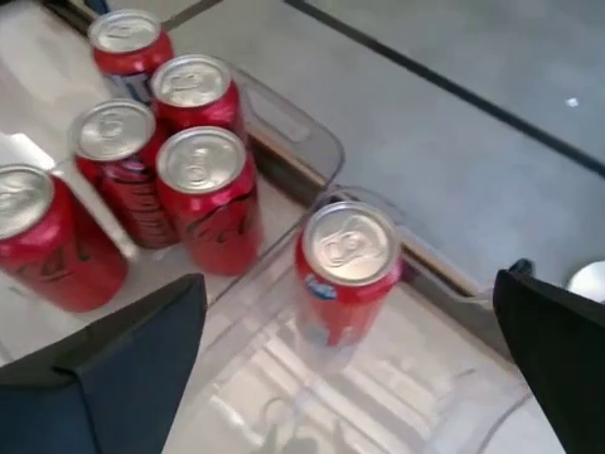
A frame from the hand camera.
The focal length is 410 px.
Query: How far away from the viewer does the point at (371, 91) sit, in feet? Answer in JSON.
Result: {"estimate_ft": 5.6}
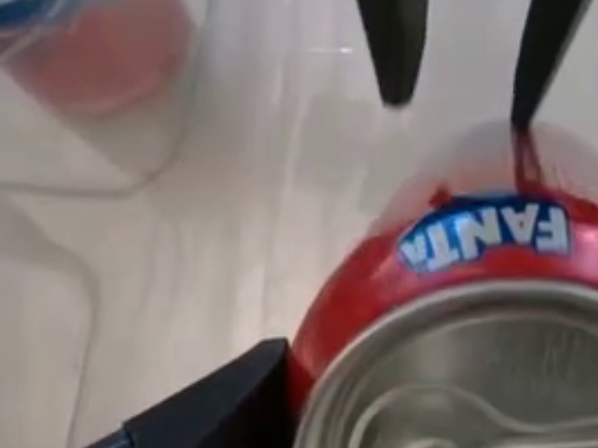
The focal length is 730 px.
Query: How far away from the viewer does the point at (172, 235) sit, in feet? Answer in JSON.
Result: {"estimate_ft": 0.9}
